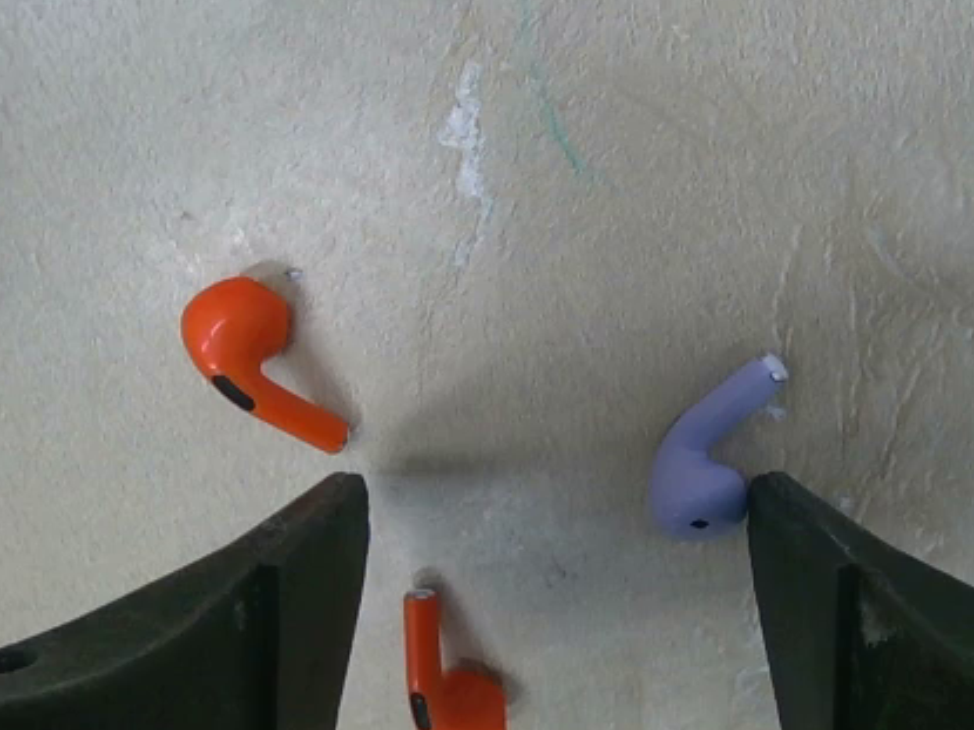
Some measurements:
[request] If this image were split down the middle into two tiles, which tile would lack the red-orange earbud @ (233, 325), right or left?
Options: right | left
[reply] right
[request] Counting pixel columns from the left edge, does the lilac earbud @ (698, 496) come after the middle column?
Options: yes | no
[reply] yes
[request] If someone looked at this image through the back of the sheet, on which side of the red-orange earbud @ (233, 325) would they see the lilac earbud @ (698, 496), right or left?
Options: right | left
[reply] left
